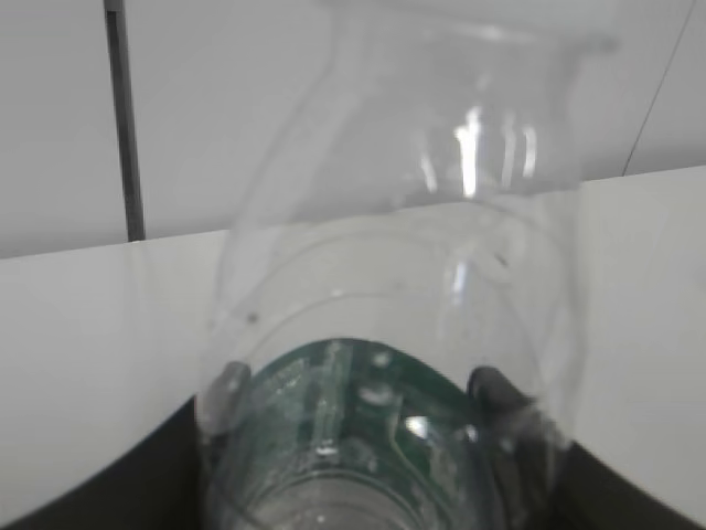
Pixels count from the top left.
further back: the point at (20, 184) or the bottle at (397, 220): the bottle at (397, 220)
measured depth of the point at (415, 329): 253 mm
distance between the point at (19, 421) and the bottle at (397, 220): 224 mm
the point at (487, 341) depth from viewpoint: 255 mm
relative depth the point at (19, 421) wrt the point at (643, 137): -289 mm
